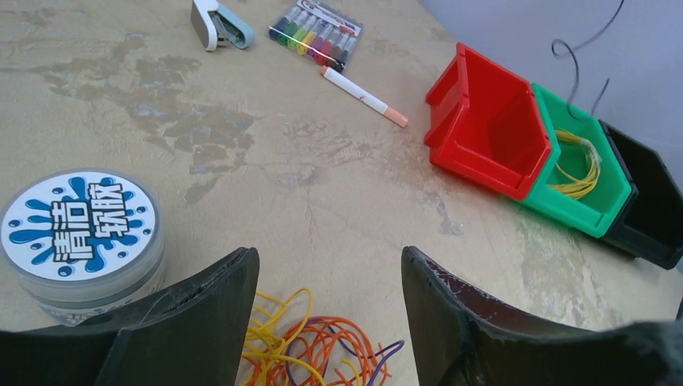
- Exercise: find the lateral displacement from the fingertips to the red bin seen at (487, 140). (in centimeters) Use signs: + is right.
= 21.0
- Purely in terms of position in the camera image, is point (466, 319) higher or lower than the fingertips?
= lower
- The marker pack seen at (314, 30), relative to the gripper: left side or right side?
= left
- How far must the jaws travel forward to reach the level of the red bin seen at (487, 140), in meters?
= 0.310
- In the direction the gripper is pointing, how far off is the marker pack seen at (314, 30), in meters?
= 0.383
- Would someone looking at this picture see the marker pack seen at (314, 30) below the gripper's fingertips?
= no
